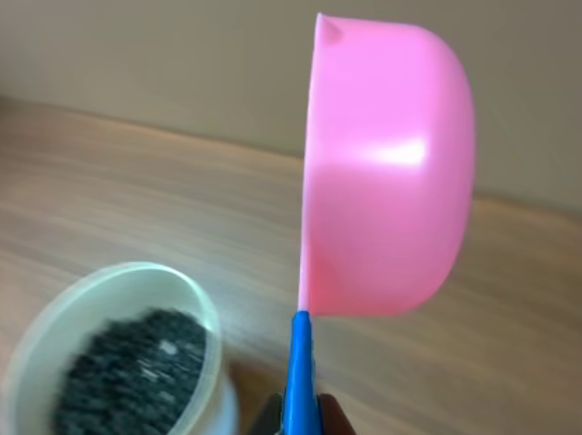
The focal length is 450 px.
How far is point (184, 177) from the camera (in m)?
0.584
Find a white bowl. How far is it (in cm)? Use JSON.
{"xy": [131, 287], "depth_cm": 37.0}
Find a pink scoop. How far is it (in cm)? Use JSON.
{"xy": [388, 158], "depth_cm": 9.1}
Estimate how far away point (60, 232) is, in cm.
58.8
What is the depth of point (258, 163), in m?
0.563
